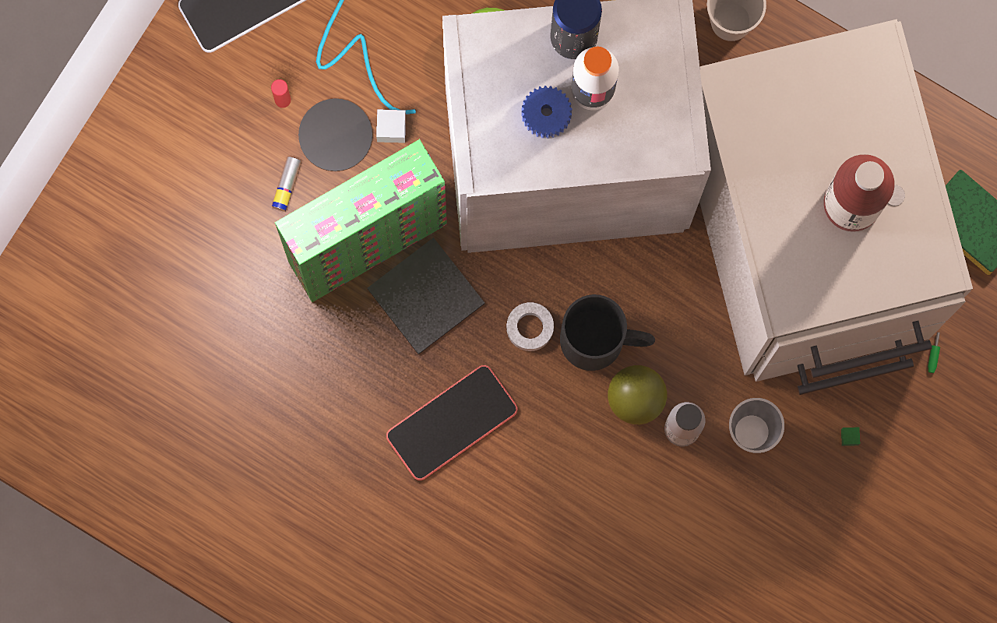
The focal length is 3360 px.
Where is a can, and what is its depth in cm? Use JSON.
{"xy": [575, 26], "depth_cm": 362.4}
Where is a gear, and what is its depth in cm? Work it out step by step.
Location: (541, 121)
Edge pixels: (521, 112), (571, 112)
Size in pixels = 571 − 521 = 50 px
True size ≈ 5.5 cm
Depth = focal length × true size ÷ size in pixels = 3360 × 5.5 ÷ 50 = 369.6 cm
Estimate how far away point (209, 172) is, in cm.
412.5
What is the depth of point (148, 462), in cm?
407.3
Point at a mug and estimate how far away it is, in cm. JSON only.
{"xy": [597, 332], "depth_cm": 409.6}
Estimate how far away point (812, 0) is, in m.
4.831
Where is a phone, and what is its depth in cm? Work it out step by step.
Location: (452, 422)
Edge pixels: (400, 458), (503, 386)
Size in pixels = √((503 − 400)² + (458 − 386)²) = 126 px
True size ≈ 15.2 cm
Depth = focal length × true size ÷ size in pixels = 3360 × 15.2 ÷ 126 = 405.3 cm
